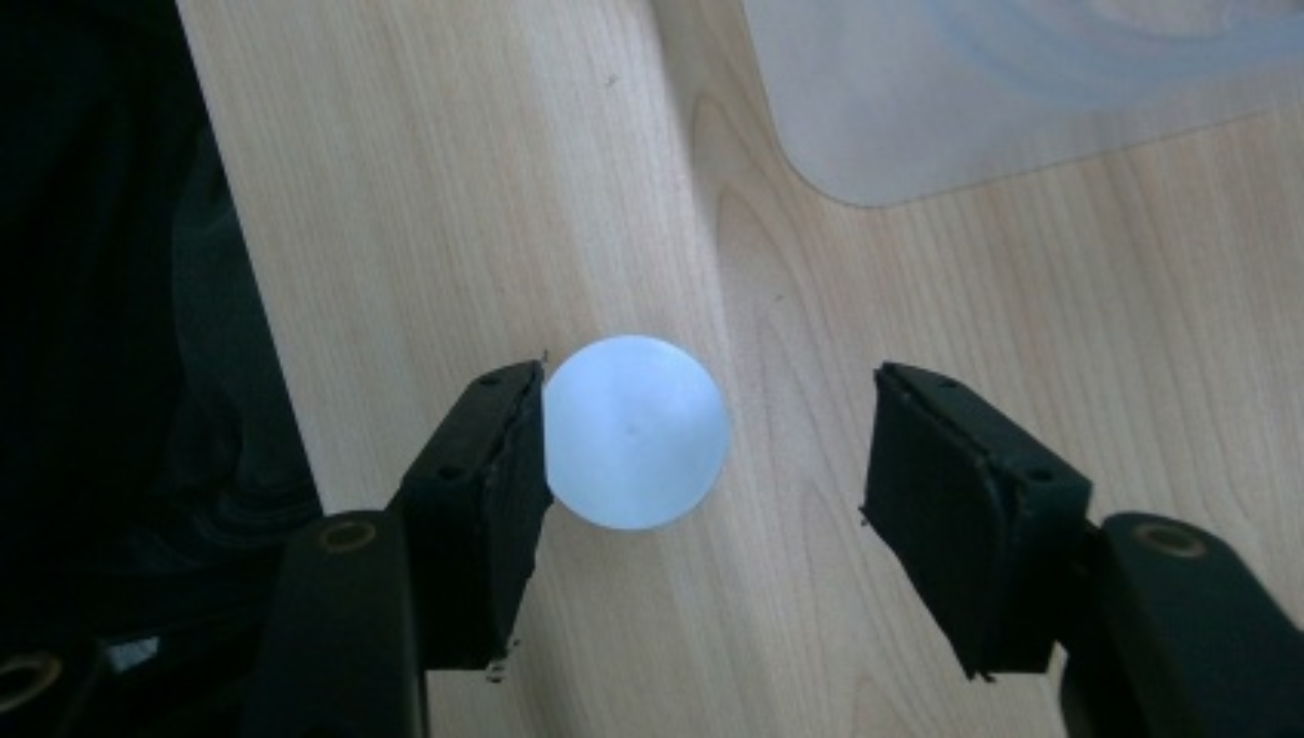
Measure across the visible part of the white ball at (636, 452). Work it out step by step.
Physical span ≈ 3.9 cm
Edges: (636, 336), (636, 527)
Apparent span = 527 - 336 = 191 px
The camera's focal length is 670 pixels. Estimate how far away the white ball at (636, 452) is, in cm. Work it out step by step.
Distance = focal length * physical span / apparent span = 670 * 3.9 / 191 = 13.7 cm
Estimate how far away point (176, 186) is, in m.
0.248
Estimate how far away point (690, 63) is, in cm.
19.0
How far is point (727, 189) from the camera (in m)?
0.191
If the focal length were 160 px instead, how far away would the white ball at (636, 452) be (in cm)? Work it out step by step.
Distance = focal length * physical span / apparent span = 160 * 3.9 / 191 = 3.3 cm
